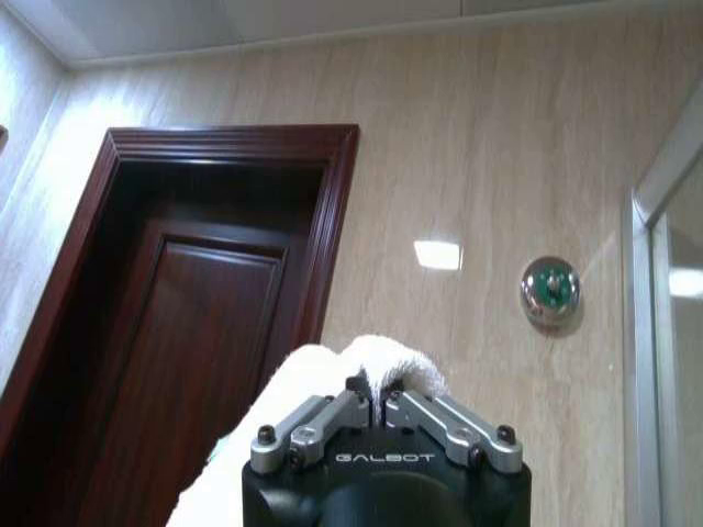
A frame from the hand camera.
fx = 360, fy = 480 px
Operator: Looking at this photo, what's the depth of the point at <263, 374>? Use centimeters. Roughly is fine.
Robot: 84 cm
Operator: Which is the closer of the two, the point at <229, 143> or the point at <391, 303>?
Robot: the point at <391, 303>
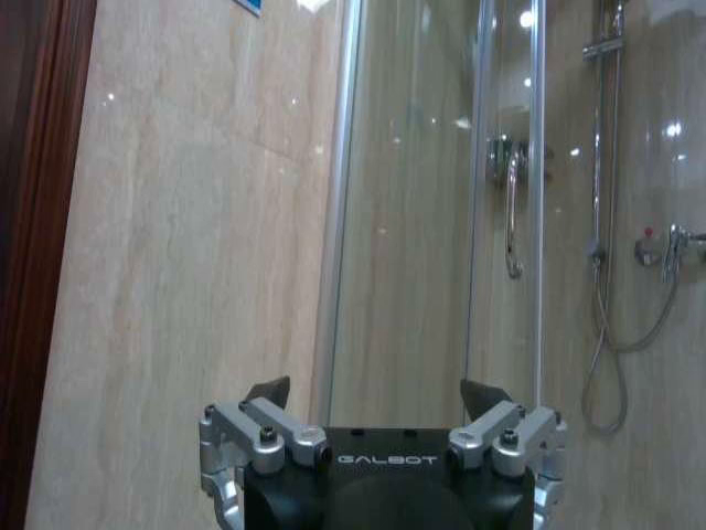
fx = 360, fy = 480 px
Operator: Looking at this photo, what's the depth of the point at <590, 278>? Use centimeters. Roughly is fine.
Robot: 119 cm
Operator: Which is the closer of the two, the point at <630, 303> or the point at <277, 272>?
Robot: the point at <277, 272>
